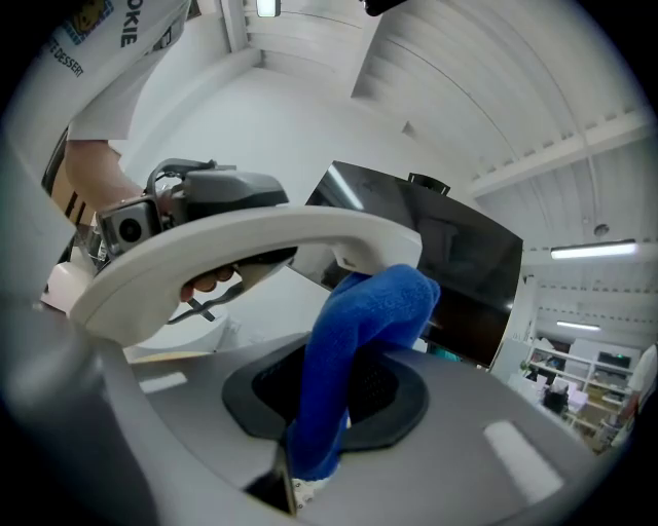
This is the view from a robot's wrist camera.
cloth (x, y) = <331, 344>
measured depth of the spot at <226, 153> (millimeters) = 1105
